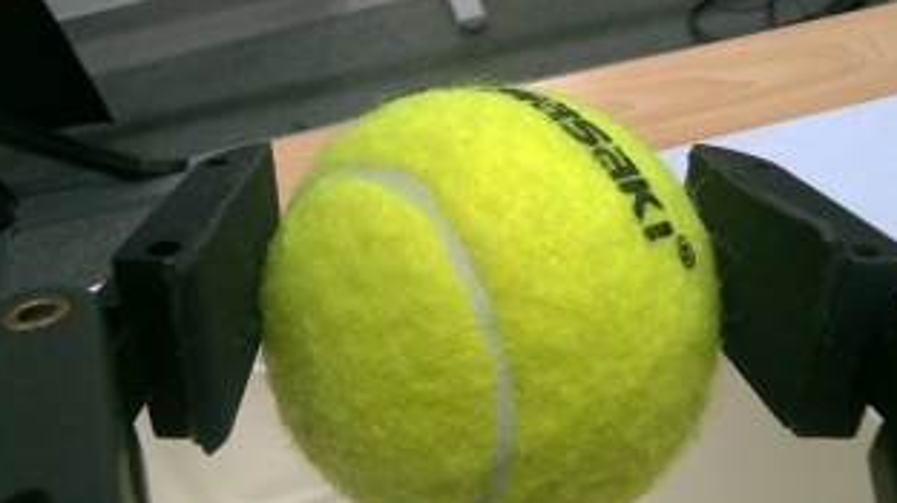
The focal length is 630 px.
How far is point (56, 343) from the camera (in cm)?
6.7
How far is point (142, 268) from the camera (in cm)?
7.5
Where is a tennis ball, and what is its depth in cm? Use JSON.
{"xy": [493, 291], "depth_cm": 7.9}
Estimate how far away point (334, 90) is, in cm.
143.9
